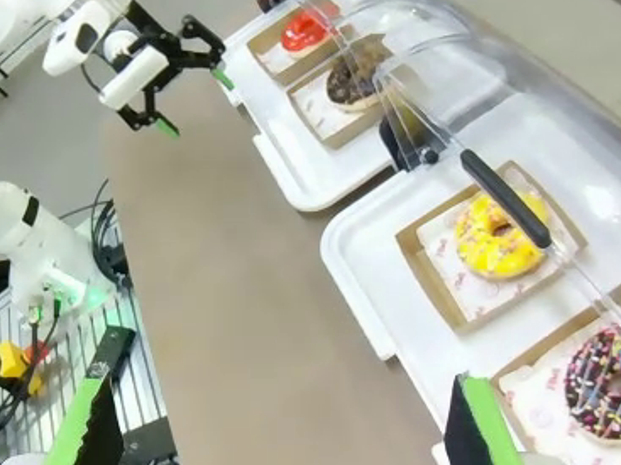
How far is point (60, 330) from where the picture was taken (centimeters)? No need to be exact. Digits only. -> 101
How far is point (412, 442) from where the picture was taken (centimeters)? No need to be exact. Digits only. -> 52
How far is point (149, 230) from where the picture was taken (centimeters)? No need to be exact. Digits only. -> 85
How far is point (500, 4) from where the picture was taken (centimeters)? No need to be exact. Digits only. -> 223
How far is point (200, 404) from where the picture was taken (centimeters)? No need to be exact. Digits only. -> 64
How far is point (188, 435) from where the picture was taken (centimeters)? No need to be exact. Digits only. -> 62
